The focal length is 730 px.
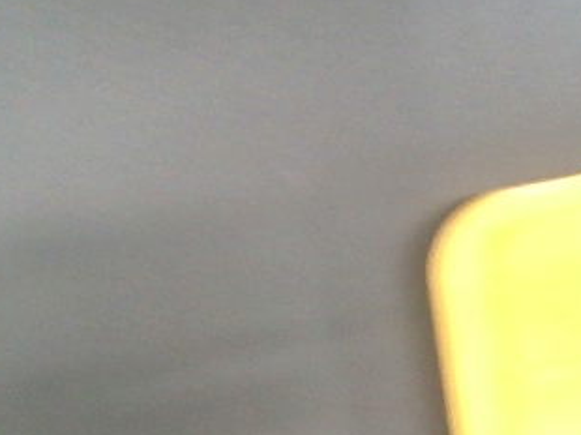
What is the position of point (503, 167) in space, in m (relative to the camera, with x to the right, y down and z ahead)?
(0.098, -0.023, 0.337)

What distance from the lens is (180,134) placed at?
33.6 centimetres

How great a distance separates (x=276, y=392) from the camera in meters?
0.37

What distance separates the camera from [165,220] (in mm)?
346

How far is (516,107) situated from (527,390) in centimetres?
14.3

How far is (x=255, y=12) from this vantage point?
12.72 inches

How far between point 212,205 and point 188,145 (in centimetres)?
3.0

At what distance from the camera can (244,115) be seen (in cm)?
33.4

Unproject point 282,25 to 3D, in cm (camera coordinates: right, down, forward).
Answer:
(-0.3, -8.2, 32.4)

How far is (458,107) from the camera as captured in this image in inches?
13.03

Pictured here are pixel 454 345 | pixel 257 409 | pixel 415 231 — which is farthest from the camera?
pixel 257 409

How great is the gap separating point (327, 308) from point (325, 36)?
0.415ft

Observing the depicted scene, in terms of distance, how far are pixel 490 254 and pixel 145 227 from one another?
0.16m

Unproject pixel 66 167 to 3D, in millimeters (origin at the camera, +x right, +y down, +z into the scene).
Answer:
(-103, -22, 341)

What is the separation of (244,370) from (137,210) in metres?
0.10

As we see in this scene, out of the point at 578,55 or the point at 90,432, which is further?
the point at 90,432

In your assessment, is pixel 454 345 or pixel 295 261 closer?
pixel 454 345

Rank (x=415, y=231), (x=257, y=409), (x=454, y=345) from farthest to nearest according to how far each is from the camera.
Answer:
(x=257, y=409), (x=415, y=231), (x=454, y=345)

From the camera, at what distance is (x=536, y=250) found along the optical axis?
343 mm

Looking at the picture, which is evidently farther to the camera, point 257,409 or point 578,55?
point 257,409

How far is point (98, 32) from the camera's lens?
32.6cm

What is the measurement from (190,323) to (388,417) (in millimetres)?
114

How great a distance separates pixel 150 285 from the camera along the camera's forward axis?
1.161ft
